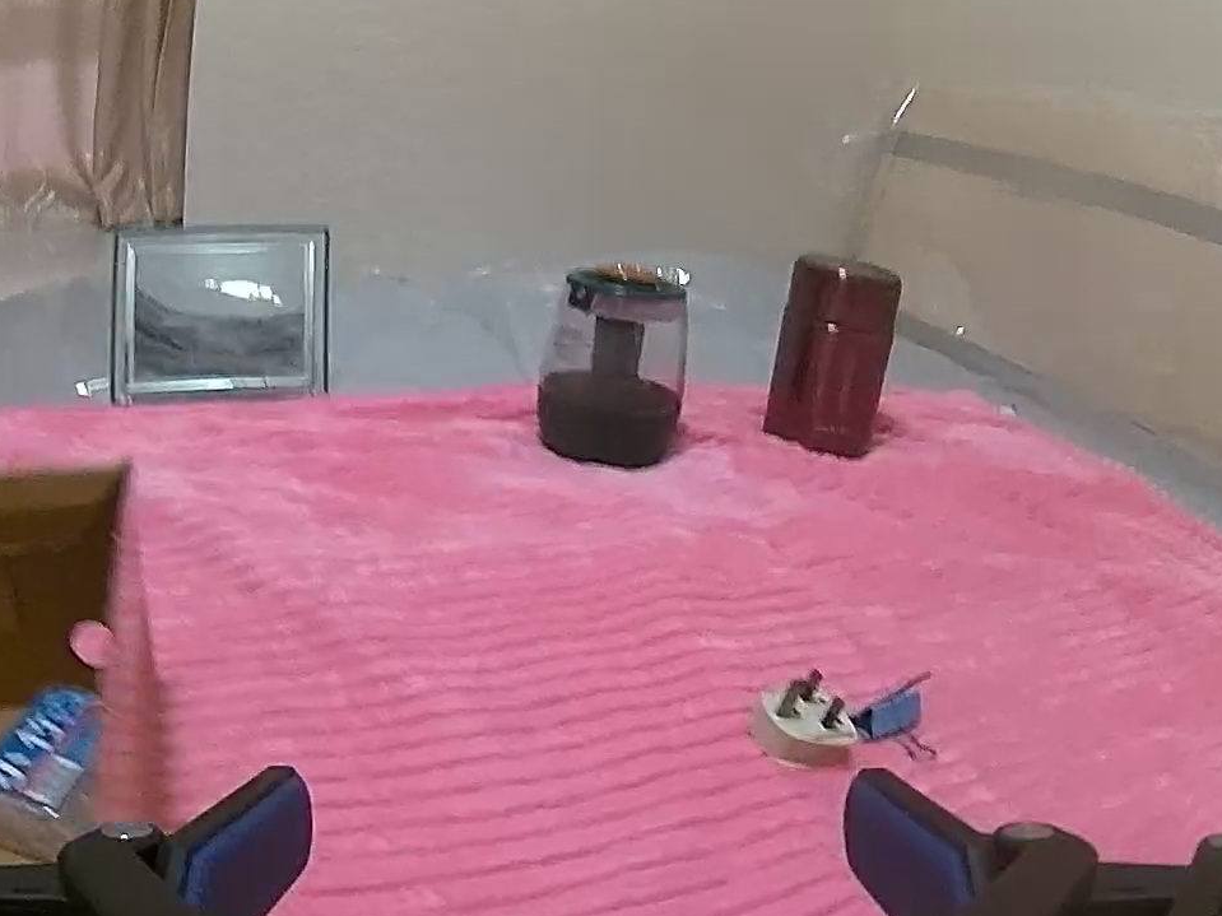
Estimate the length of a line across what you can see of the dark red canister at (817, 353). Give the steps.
True size ~ 11.0 cm
Endpoints: (777, 345), (887, 367)
Size in the image = sqrt((887 - 777)**2 + (367 - 345)**2) = 112 px
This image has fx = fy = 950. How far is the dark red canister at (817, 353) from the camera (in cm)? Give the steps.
Distance from the camera = focal length * true size / size in the image = 950 * 11.0 / 112 = 93.3 cm
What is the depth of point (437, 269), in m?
1.455
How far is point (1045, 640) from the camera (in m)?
0.605
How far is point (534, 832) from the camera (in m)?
0.399
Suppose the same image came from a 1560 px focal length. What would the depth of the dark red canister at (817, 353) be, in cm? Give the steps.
Distance from the camera = focal length * true size / size in the image = 1560 * 11.0 / 112 = 153.2 cm
